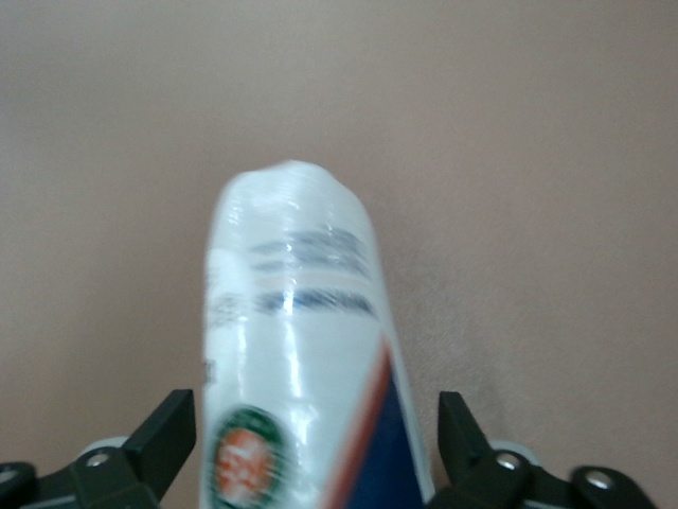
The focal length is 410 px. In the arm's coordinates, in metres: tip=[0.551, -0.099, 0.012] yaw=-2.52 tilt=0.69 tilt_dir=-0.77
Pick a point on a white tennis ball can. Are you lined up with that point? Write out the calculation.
White tennis ball can: at (302, 360)
Spot straight below the gripper: (316, 414)
Error right in the picture ~ 0.008 m, ignoring height (the point only appears left of the landing spot because of the viewpoint)
Error up in the picture ~ 0.001 m
Picture right, in the arm's axes = (cos(yaw), sin(yaw)) = (cos(-2.52), sin(-2.52)) = (-0.813, -0.582)
Picture up, in the arm's axes = (-sin(yaw), cos(yaw)) = (0.582, -0.813)
Move = error right * picture right + error up * picture up = 0.008 * (-0.813, -0.582) + 0.001 * (0.582, -0.813) = (-0.006, -0.005) m
New position = tip + move = (0.551, -0.099) + (-0.006, -0.005) = (0.545, -0.104) m
Length of the move = sqrt((-0.006)**2 + (-0.005)**2) = 0.008 m
Lined up (within 0.02 m)? 0.008 < 0.02, so yes
